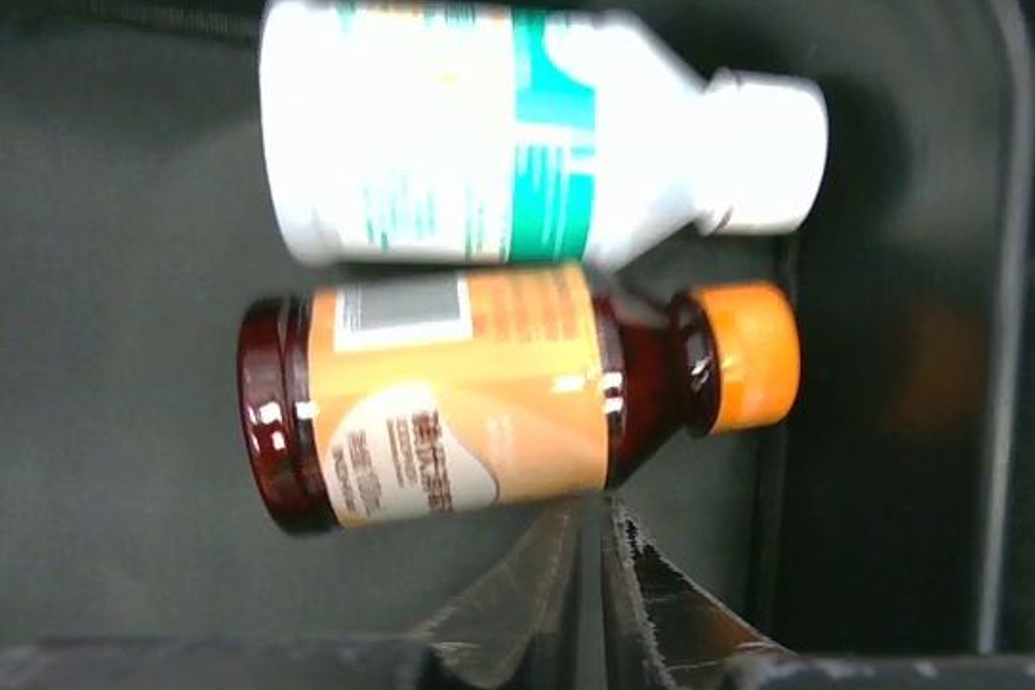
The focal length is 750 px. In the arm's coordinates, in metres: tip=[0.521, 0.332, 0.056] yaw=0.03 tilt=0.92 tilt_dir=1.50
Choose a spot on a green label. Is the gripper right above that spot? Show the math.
Green label: pixel (555, 107)
Going straight down, the gripper lands at: (574, 506)
Error right in the picture ≈ -0.009 m
Error up in the picture ≈ 0.069 m
Picture right, in the arm's axes = (cos(yaw), sin(yaw)) = (cos(0.03), sin(0.03)) = (1.000, 0.030)
Picture up, in the arm's axes = (-sin(yaw), cos(yaw)) = (-0.030, 1.000)
Move = error right × picture right + error up × picture up = -0.009 × (1.000, 0.030) + 0.069 × (-0.030, 1.000) = (-0.011, 0.069) m
Goal = tip + move = (0.521, 0.332) + (-0.011, 0.069) = (0.510, 0.401) m
Length of the move = √((-0.011)² + 0.069²) = 0.070 m
Lined up (within 0.02 m)? 0.070 ≥ 0.02, so no
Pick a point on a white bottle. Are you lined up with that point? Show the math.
White bottle: pixel (437, 132)
Going straight down, the gripper lands at: (574, 506)
Error right in the picture ≈ -0.028 m
Error up in the picture ≈ 0.064 m
Picture right, in the arm's axes = (cos(yaw), sin(yaw)) = (cos(0.03), sin(0.03)) = (1.000, 0.030)
Picture up, in the arm's axes = (-sin(yaw), cos(yaw)) = (-0.030, 1.000)
Move = error right × picture right + error up × picture up = -0.028 × (1.000, 0.030) + 0.064 × (-0.030, 1.000) = (-0.030, 0.063) m
Goal = tip + move = (0.521, 0.332) + (-0.030, 0.063) = (0.491, 0.395) m
Length of the move = √((-0.030)² + 0.063²) = 0.070 m
Lined up (within 0.02 m)? 0.070 ≥ 0.02, so no
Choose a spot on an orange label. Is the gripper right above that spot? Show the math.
Orange label: pixel (454, 384)
Going straight down, the gripper lands at: (574, 506)
Error right in the picture ≈ -0.025 m
Error up in the picture ≈ 0.024 m
Picture right, in the arm's axes = (cos(yaw), sin(yaw)) = (cos(0.03), sin(0.03)) = (1.000, 0.030)
Picture up, in the arm's axes = (-sin(yaw), cos(yaw)) = (-0.030, 1.000)
Move = error right × picture right + error up × picture up = -0.025 × (1.000, 0.030) + 0.024 × (-0.030, 1.000) = (-0.026, 0.023) m
Goal = tip + move = (0.521, 0.332) + (-0.026, 0.023) = (0.495, 0.355) m
Length of the move = √((-0.026)² + 0.023²) = 0.035 m
Lined up (within 0.02 m)? 0.035 ≥ 0.02, so no
